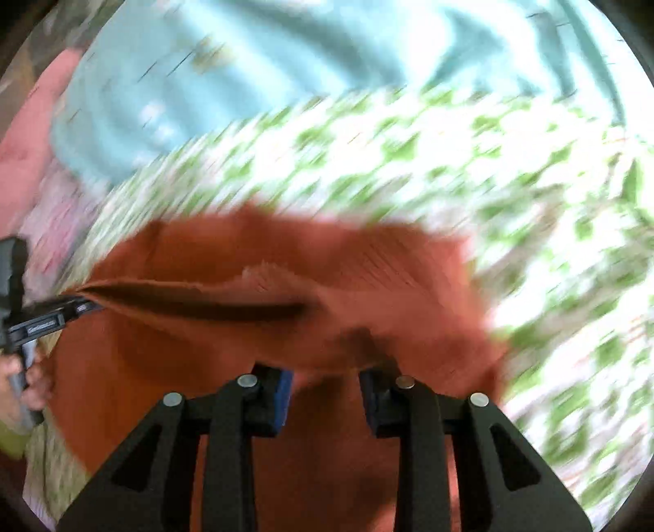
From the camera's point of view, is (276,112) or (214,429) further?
(276,112)

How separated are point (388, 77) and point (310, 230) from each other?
6.78 inches

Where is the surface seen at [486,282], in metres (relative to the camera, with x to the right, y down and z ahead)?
(0.097, 0.008, 0.127)

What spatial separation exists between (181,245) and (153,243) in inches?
2.03

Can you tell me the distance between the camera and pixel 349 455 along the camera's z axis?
0.10m

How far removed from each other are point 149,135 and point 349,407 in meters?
0.44

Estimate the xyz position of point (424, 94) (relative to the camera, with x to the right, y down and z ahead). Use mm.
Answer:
(88, -154, 169)

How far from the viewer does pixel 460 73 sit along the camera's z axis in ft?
0.52

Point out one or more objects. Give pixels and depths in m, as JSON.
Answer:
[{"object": "garment", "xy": [327, 262], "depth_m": 0.155}]

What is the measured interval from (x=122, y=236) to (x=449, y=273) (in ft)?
1.32

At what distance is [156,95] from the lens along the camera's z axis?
0.22 metres

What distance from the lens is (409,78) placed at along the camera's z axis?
17.6 cm

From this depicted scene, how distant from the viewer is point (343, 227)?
168 mm

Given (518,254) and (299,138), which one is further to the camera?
(299,138)

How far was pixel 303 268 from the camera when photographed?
0.16m

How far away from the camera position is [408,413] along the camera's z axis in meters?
0.06

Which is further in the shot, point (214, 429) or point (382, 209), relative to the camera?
point (382, 209)

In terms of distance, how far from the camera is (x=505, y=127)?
14.9cm
